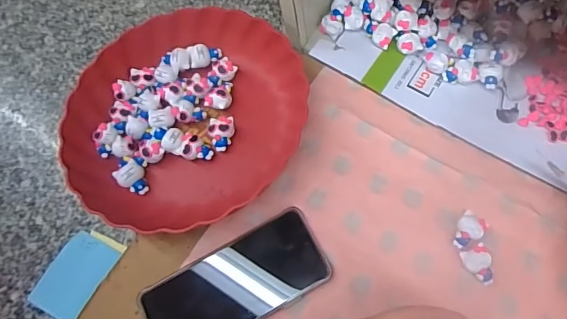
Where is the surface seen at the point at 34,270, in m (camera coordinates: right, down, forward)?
(-0.232, 0.104, 0.453)

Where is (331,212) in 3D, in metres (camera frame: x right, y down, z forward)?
(0.049, 0.053, 0.429)

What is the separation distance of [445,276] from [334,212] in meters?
0.120

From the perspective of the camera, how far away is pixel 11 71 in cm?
55.2

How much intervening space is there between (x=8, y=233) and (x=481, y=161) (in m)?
0.478

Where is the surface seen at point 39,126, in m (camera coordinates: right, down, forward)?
(-0.264, -0.037, 0.520)

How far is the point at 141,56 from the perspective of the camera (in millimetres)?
502

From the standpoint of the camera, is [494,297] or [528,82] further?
[528,82]

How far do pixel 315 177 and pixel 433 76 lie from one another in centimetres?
17.0

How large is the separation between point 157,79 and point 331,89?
19.2cm

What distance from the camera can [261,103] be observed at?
0.480 metres

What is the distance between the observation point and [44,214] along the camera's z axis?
0.474 meters

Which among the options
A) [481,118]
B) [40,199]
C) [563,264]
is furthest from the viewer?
[40,199]

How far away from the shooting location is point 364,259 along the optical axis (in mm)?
403

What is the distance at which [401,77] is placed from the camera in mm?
454

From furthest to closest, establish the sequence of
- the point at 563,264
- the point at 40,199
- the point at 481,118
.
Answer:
1. the point at 40,199
2. the point at 481,118
3. the point at 563,264

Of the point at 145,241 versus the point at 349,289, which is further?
the point at 145,241

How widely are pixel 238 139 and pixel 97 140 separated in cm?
14.1

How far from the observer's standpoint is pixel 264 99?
481 millimetres

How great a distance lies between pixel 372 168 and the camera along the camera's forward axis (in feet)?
1.453

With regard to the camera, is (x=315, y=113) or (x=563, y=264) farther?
(x=315, y=113)

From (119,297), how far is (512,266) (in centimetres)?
36.4

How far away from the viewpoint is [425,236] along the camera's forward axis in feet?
1.335
